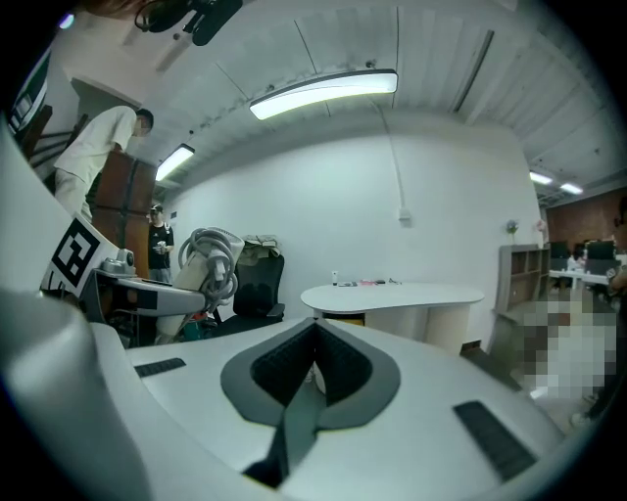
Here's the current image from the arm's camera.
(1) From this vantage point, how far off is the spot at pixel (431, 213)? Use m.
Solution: Roughly 1.026 m.
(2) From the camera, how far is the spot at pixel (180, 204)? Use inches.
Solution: Roughly 82.5 in.
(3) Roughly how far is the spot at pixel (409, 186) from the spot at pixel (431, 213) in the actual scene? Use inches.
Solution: Roughly 11.8 in.
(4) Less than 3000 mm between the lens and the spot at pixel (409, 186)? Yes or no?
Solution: Yes.
